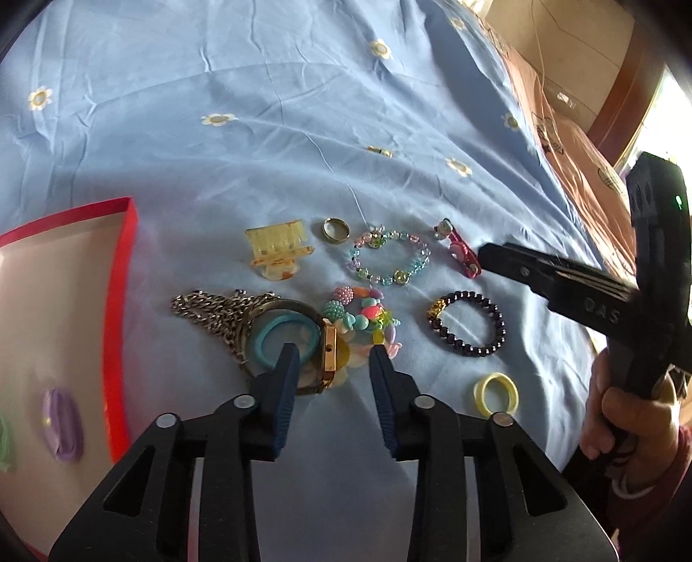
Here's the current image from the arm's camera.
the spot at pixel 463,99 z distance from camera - 42.0cm
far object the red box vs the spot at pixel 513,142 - The spot at pixel 513,142
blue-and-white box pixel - Blue-and-white box not found
